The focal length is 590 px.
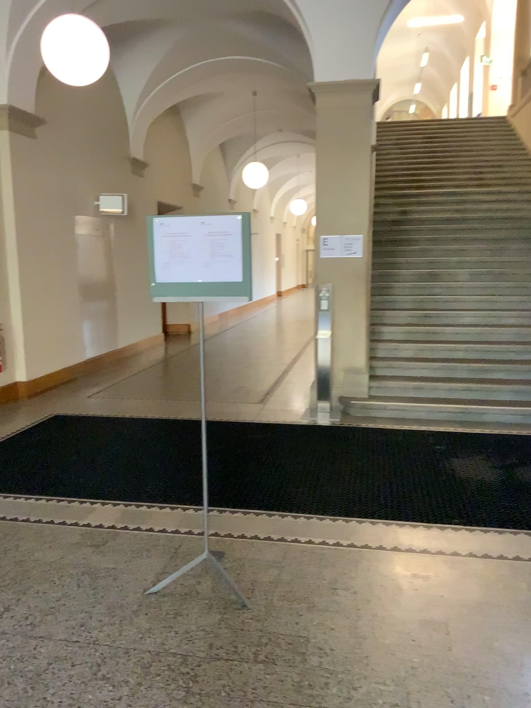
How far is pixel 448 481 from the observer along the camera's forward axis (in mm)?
4180

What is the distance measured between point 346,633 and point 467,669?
498 millimetres

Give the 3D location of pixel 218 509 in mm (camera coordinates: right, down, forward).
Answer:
(-294, 1041, 3777)

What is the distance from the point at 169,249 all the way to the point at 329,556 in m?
1.83

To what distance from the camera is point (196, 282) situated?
2727 mm

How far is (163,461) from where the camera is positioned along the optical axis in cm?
463

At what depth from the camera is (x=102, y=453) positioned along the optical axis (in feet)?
15.8

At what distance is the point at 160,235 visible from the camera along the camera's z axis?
2750 millimetres

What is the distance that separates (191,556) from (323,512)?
0.95 metres

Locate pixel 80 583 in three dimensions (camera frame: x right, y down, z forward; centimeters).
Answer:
(-91, 118, 293)

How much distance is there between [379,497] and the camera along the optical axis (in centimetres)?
392

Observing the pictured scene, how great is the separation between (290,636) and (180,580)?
68 centimetres

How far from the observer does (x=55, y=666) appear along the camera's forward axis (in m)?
2.34

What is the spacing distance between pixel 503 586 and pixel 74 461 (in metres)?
3.20

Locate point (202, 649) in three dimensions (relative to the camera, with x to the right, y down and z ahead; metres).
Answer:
(-0.26, 1.25, 2.43)

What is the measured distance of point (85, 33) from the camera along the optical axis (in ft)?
14.3

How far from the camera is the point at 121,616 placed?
2.66m

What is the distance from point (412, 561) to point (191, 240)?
2.01 meters
